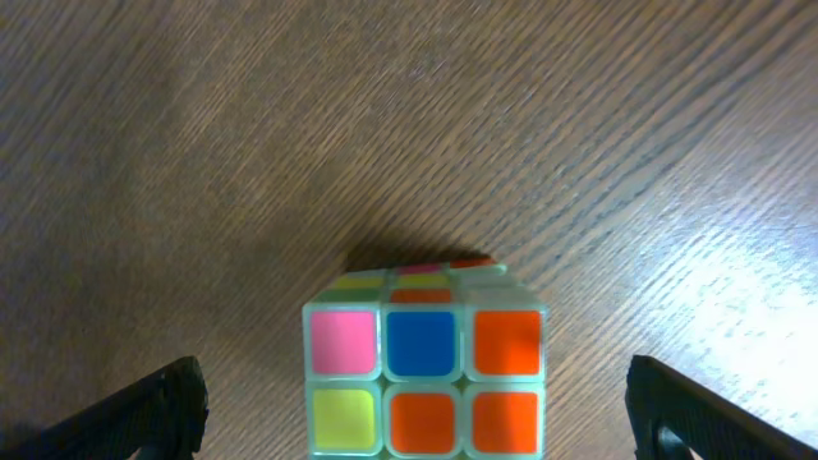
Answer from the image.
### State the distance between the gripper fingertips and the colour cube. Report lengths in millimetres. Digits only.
12

